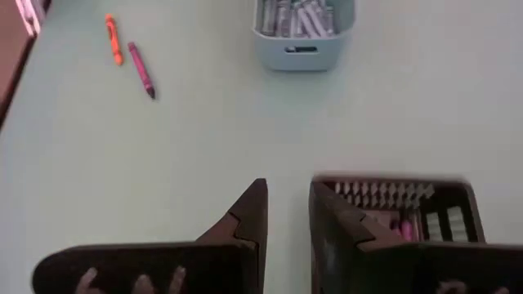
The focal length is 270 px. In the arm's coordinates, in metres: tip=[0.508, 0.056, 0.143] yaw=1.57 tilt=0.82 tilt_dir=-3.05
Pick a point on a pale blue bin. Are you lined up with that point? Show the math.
Pale blue bin: pixel (316, 55)
Going straight down, the gripper lands at: (291, 238)
Offset right in the picture ≈ 0.031 m
Offset up in the picture ≈ 0.163 m
Picture right, in the arm's axes = (cos(yaw), sin(yaw)) = (cos(1.57), sin(1.57)) = (0.001, 1.000)
Picture up, in the arm's axes = (-sin(yaw), cos(yaw)) = (-1.000, 0.001)
Move = offset right × picture right + offset up × picture up = 0.031 × (0.001, 1.000) + 0.163 × (-1.000, 0.001) = (-0.163, 0.031) m
Goal = tip + move = (0.508, 0.056) + (-0.163, 0.031) = (0.345, 0.087) m
Distance to move = √((-0.163)² + 0.031²) = 0.166 m
Lined up (within 0.02 m)? 0.166 ≥ 0.02, so no
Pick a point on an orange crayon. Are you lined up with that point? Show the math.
Orange crayon: pixel (109, 20)
Going straight down, the gripper lands at: (291, 238)
Offset right in the picture ≈ -0.227 m
Offset up in the picture ≈ 0.270 m
Picture right, in the arm's axes = (cos(yaw), sin(yaw)) = (cos(1.57), sin(1.57)) = (0.001, 1.000)
Picture up, in the arm's axes = (-sin(yaw), cos(yaw)) = (-1.000, 0.001)
Move = offset right × picture right + offset up × picture up = -0.227 × (0.001, 1.000) + 0.270 × (-1.000, 0.001) = (-0.270, -0.227) m
Goal = tip + move = (0.508, 0.056) + (-0.270, -0.227) = (0.238, -0.171) m
Distance to move = √((-0.270)² + (-0.227)²) = 0.353 m
Lined up (within 0.02 m)? 0.353 ≥ 0.02, so no
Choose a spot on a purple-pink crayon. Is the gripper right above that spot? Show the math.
Purple-pink crayon: pixel (142, 72)
Going straight down, the gripper lands at: (291, 238)
Offset right in the picture ≈ -0.165 m
Offset up in the picture ≈ 0.183 m
Picture right, in the arm's axes = (cos(yaw), sin(yaw)) = (cos(1.57), sin(1.57)) = (0.001, 1.000)
Picture up, in the arm's axes = (-sin(yaw), cos(yaw)) = (-1.000, 0.001)
Move = offset right × picture right + offset up × picture up = -0.165 × (0.001, 1.000) + 0.183 × (-1.000, 0.001) = (-0.183, -0.165) m
Goal = tip + move = (0.508, 0.056) + (-0.183, -0.165) = (0.325, -0.109) m
Distance to move = √((-0.183)² + (-0.165)²) = 0.246 m
Lined up (within 0.02 m)? 0.246 ≥ 0.02, so no
